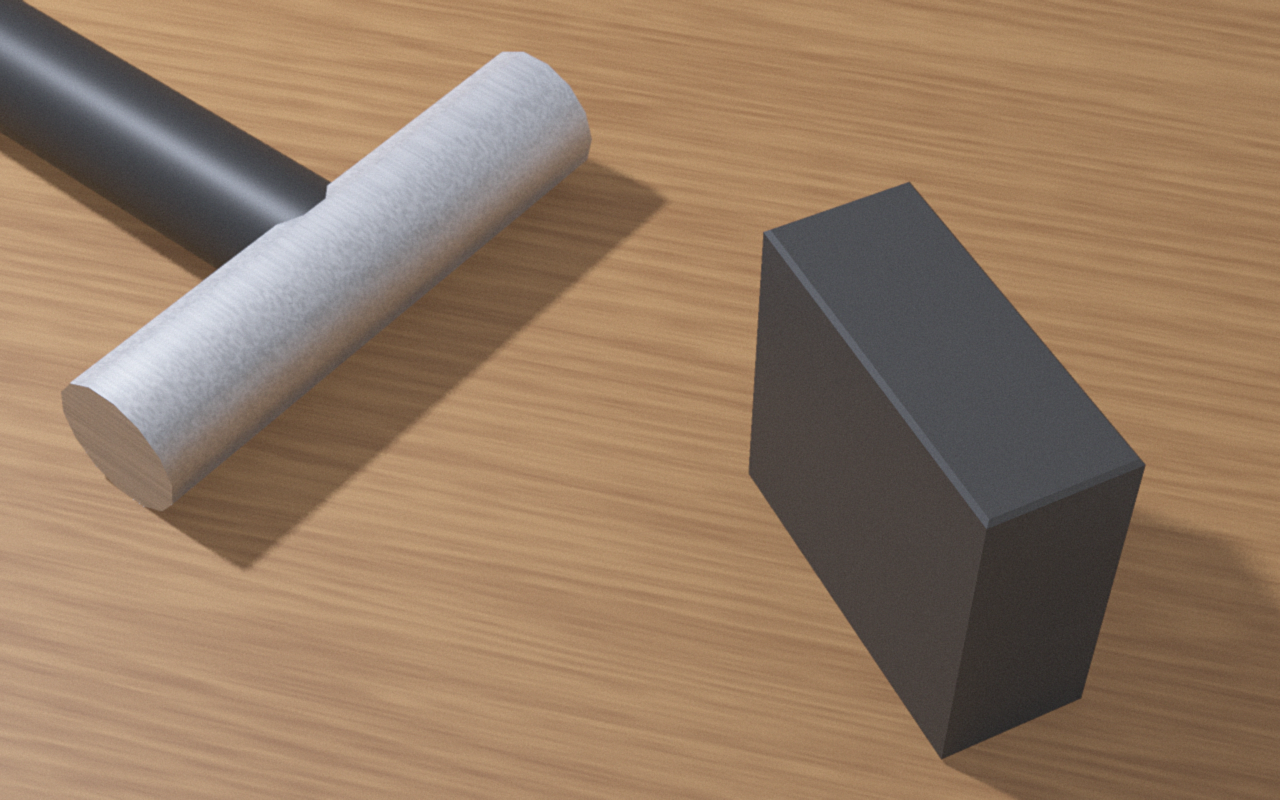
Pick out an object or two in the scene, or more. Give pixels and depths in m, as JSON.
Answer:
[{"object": "hammer", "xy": [266, 235], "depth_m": 0.384}]

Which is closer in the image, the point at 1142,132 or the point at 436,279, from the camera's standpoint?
the point at 436,279

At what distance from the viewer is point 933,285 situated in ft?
1.070

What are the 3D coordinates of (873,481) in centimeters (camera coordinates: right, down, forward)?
(3.5, 1.2, 32.8)

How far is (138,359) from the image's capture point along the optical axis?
1.186 feet

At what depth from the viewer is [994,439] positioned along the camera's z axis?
1.004 feet

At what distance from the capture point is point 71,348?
1.310 feet

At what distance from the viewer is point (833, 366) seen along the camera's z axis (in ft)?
1.073

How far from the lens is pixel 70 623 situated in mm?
358

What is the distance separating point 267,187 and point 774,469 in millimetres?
106

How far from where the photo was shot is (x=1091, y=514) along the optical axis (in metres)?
0.307

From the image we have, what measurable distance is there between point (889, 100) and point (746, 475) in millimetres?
105

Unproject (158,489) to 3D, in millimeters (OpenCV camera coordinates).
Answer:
(-81, 15, 365)

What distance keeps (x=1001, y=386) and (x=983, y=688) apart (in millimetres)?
49

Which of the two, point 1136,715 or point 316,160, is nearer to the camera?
point 1136,715

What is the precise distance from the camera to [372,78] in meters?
0.450

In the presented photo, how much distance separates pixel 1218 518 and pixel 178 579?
17.7 centimetres

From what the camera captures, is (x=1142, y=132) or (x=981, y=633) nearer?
(x=981, y=633)
